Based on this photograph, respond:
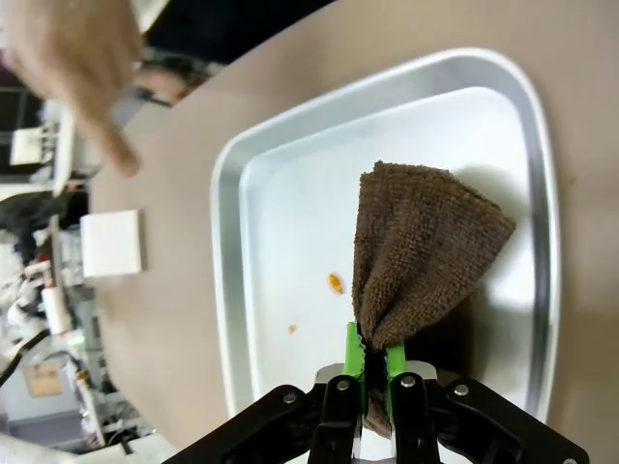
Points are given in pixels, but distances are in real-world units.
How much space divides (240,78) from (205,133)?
85 millimetres

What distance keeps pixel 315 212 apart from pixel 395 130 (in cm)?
9.2

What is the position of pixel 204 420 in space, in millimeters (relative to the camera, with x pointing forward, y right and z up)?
(445, -142, -252)

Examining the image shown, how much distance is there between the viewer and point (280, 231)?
313 mm

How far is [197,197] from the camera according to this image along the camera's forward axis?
1.365 feet

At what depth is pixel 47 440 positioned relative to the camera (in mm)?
3730

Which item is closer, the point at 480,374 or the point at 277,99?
the point at 480,374

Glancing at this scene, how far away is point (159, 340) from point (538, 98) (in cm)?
58.6

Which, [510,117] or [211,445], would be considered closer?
[211,445]

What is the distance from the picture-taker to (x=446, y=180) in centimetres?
11.8

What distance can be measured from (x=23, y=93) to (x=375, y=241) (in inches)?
283.76

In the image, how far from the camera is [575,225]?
14.8cm

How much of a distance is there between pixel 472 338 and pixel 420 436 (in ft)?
0.46

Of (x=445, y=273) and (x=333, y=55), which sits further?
(x=333, y=55)

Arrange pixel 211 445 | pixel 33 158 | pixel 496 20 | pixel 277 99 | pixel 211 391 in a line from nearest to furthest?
pixel 211 445, pixel 496 20, pixel 277 99, pixel 211 391, pixel 33 158

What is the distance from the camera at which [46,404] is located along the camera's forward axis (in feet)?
13.65

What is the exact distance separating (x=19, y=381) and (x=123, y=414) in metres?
3.64

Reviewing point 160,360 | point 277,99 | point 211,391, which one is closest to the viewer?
point 277,99

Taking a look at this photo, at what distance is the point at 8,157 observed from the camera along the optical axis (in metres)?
4.35

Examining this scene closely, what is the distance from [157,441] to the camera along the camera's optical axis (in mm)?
769

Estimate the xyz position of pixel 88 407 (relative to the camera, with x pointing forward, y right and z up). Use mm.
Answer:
(1870, -1444, -1101)

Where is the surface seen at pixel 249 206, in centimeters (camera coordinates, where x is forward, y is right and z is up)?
(34.4, -5.5, 3.6)

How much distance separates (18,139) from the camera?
142.20 inches
